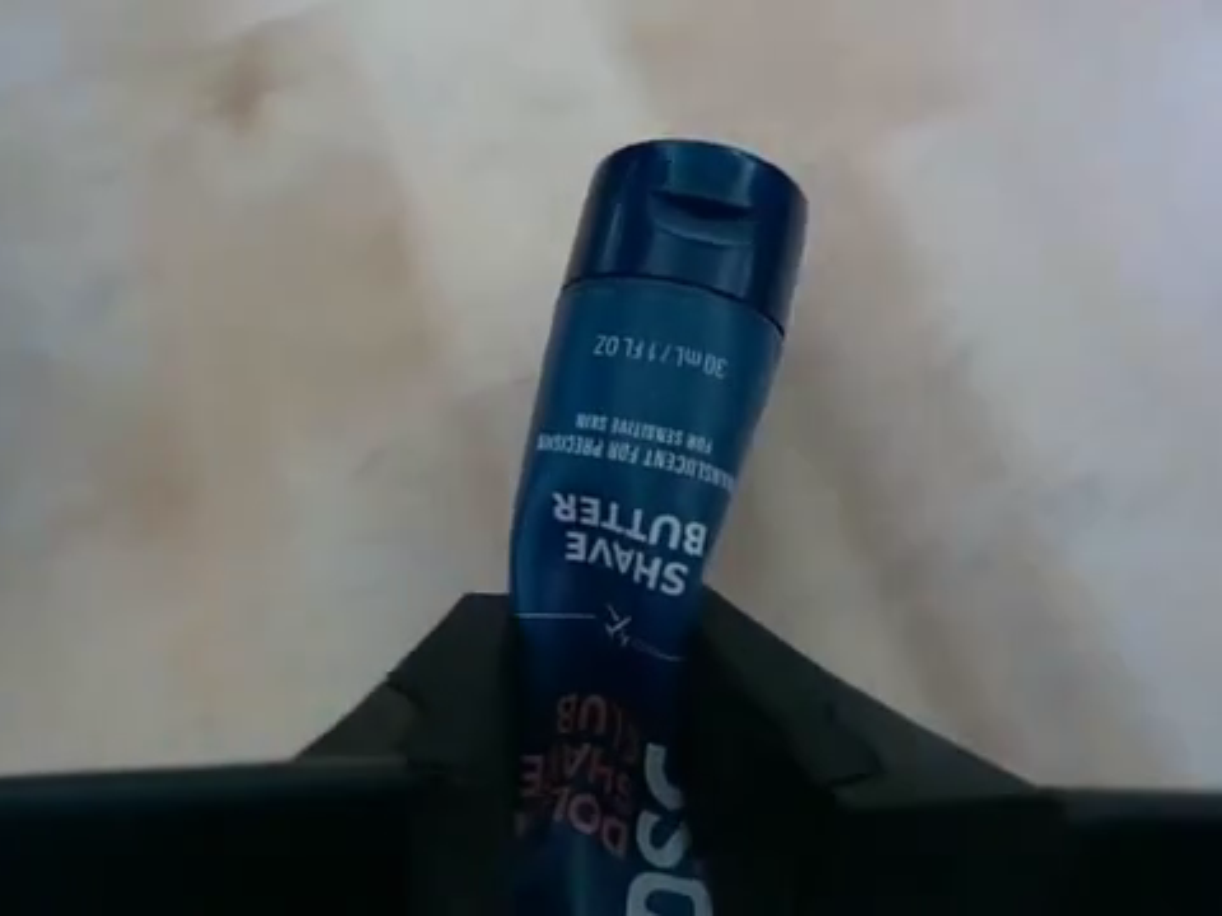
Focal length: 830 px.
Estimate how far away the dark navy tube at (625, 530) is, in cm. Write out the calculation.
Physical span ≈ 2.1 cm
Edge pixels: (515, 515), (714, 542)
Span in the image = √((714 - 515)² + (542 - 515)²) = 201 px
Depth = focal length · physical span / span in the image = 830 · 2.1 / 201 = 8.7 cm
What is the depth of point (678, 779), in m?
0.08
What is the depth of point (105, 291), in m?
0.13
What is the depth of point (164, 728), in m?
0.10
